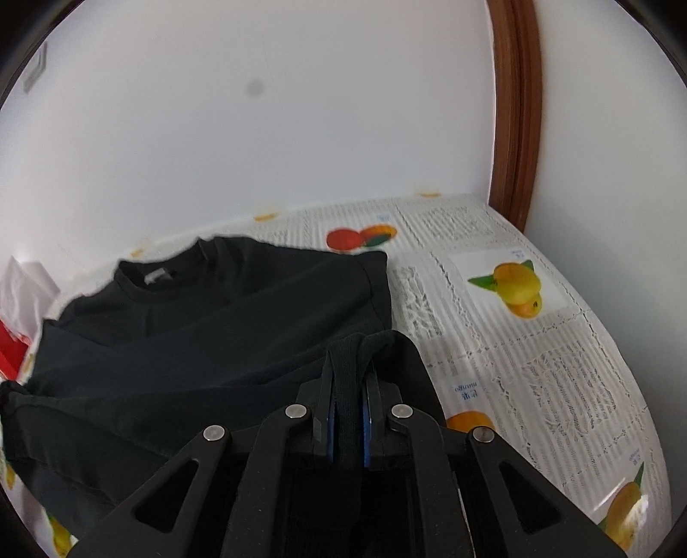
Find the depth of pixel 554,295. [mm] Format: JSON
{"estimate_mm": 206}

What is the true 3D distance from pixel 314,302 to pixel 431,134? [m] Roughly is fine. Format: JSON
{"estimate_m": 0.31}

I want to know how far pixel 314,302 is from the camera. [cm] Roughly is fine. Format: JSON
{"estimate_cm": 20}

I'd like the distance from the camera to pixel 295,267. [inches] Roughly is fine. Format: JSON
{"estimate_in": 9}

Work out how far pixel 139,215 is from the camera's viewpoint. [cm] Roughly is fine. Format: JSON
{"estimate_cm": 33}

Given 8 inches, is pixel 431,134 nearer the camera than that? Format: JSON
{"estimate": false}

